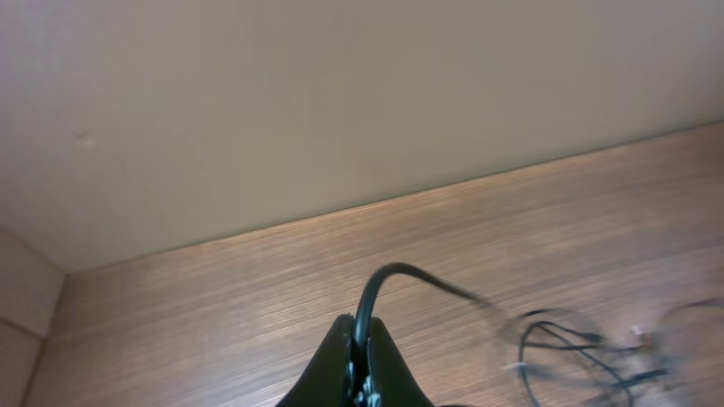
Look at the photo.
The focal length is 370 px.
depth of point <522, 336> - 49.1 cm
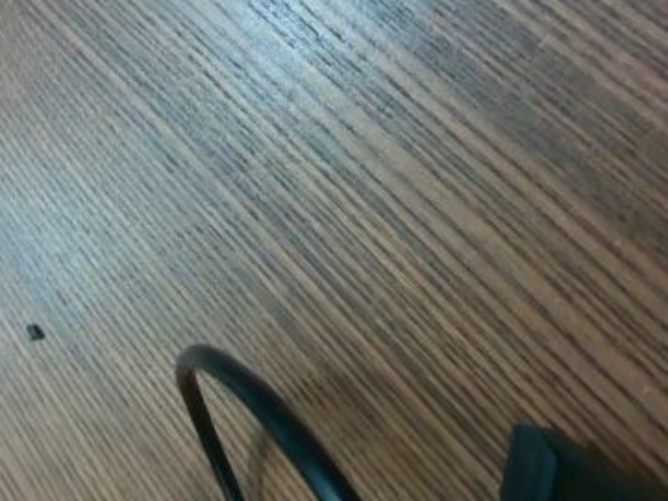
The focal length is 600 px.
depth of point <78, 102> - 13.4 cm
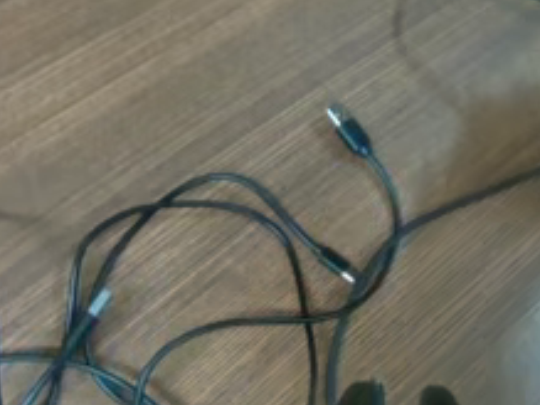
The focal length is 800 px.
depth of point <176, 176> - 42.7 cm
